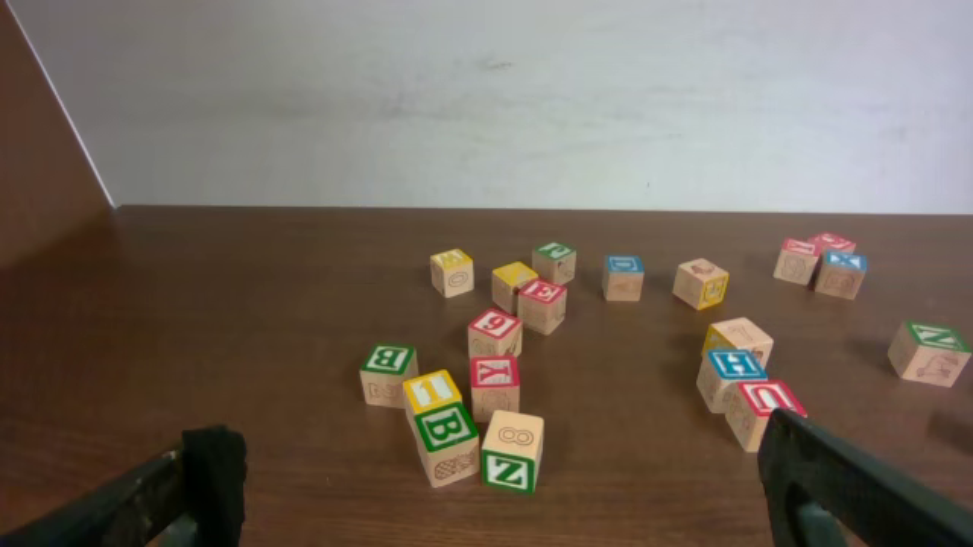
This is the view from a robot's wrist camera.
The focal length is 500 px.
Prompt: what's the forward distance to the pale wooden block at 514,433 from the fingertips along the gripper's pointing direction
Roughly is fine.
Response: Roughly 14 cm ahead of the tips.

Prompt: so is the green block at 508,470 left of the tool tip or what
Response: No.

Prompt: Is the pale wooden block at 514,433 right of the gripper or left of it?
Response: That's right.

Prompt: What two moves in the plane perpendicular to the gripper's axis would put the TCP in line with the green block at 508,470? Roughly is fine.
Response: Move 1 cm right and 14 cm down.

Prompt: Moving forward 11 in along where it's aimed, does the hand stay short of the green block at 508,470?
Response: No.

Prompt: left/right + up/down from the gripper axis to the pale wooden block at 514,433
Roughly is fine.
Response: Shift 2 cm right and 13 cm down.

